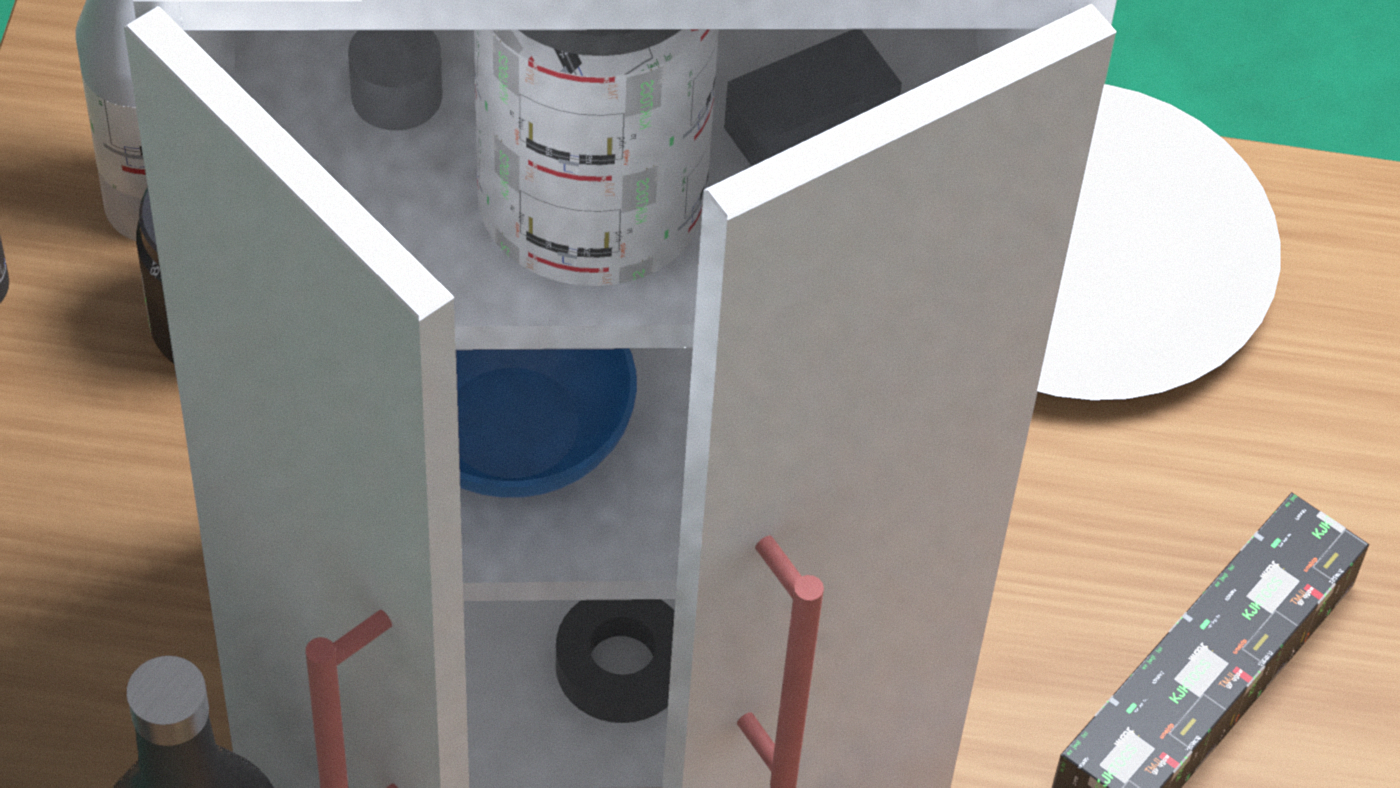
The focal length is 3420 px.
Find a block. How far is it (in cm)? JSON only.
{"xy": [807, 95], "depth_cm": 133.5}
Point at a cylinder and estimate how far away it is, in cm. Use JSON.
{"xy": [395, 77], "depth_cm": 133.4}
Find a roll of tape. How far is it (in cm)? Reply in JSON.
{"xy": [602, 684], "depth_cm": 162.8}
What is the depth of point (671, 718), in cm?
139.4
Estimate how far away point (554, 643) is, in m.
1.661
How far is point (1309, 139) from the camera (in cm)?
266.3
